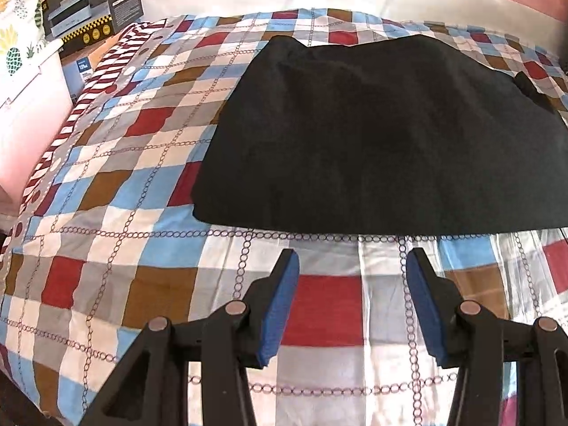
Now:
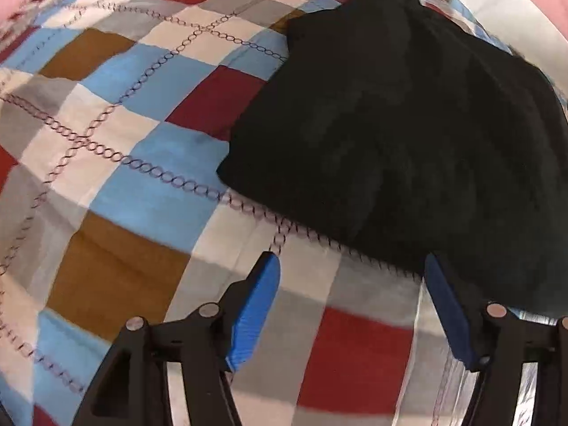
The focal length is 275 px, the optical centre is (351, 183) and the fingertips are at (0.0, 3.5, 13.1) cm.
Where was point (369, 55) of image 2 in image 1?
[252, 121]
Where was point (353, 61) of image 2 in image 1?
[242, 130]
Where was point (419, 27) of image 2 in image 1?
[292, 74]
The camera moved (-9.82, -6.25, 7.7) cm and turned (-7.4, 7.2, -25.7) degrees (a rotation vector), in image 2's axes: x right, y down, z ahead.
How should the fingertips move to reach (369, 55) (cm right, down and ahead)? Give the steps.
Same point in image 1: (252, 121)
Lens distortion: small
With the camera's turn undone = (252, 121) rotated by (7.4, -7.2, 25.7) degrees = (256, 30)
Shift in x = 256 - 369 = -113 px
Pixels from centre = 256 - 351 = -95 px
Depth = (focal length * move right - pixels from centre * move ahead) / shift = (275 * (-9.82) - (-95) * 7.7) / (-113) = (-2700.5 - (-731.5)) / (-113) = -1969 / (-113) = 17.4 cm
Right of the camera ~ 1.2 cm
Down from the camera ~ -8.7 cm
Offset = (right, down, depth) - fingertips = (1.2, -8.7, 17.4) - (0.0, 3.5, 13.1) = (1.2, -12.2, 4.3) cm
Between the fingers? no
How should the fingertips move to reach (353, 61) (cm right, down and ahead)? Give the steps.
Same point in image 1: (242, 130)
Lens distortion: too large to triangulate
Estimated depth ~ 15.9 cm
Right of the camera ~ 0.2 cm
Down from the camera ~ -7.6 cm
Offset = (right, down, depth) - fingertips = (0.2, -7.6, 15.9) - (0.0, 3.5, 13.1) = (0.2, -11.1, 2.8) cm
Between the fingers? no
